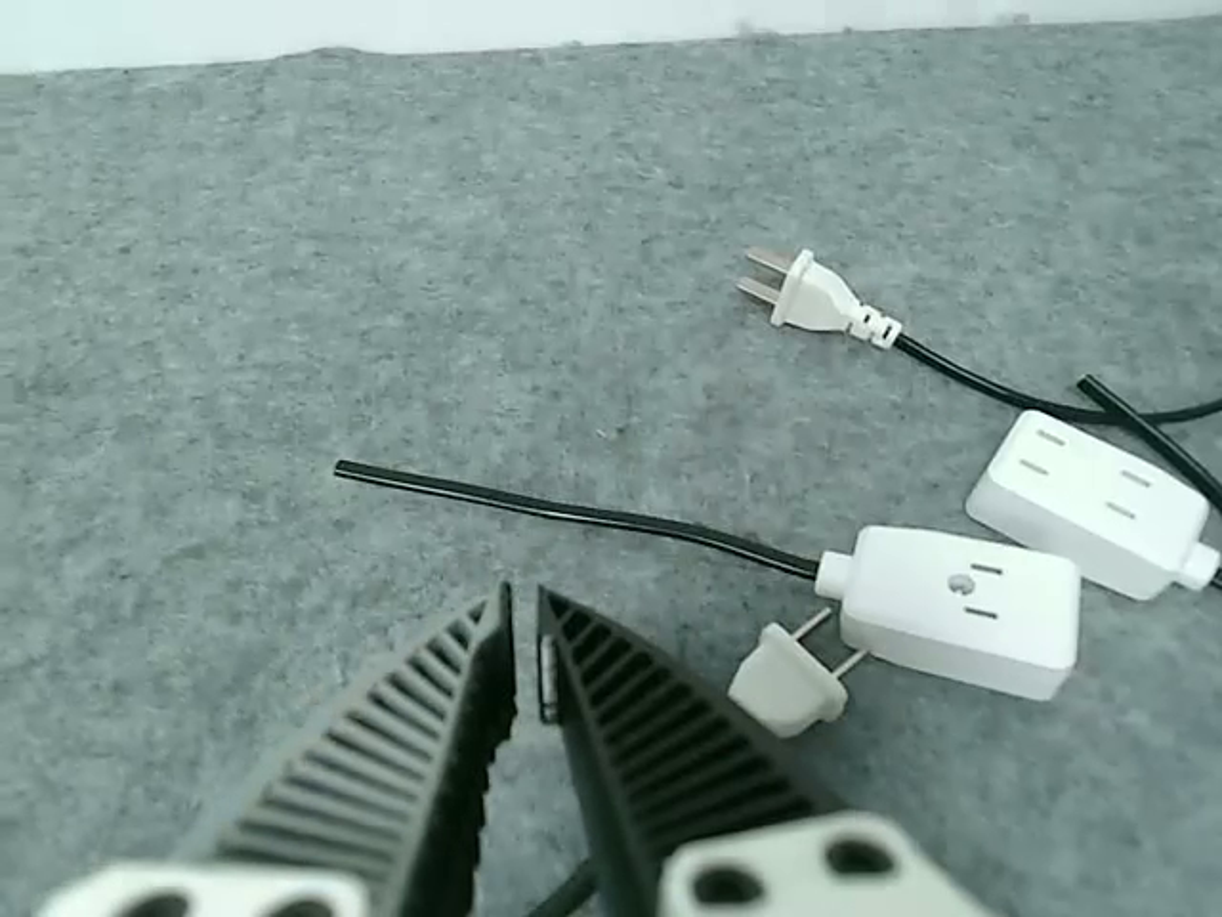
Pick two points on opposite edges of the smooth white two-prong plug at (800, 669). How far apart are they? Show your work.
Actual size: about 2.3 cm
Edge pixels: (758, 641), (847, 700)
Size in pixels = sqrt((847 - 758)^2 + (700 - 641)^2) = 107 px
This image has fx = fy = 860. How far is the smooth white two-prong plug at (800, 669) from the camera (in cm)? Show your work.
Distance = focal length * actual size / size in pixels = 860 * 2.3 / 107 = 18.5 cm
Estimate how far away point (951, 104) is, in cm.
35.6
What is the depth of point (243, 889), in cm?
7.0
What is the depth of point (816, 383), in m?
0.266
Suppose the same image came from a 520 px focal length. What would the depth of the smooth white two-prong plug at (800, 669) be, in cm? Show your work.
Distance = focal length * actual size / size in pixels = 520 * 2.3 / 107 = 11.2 cm
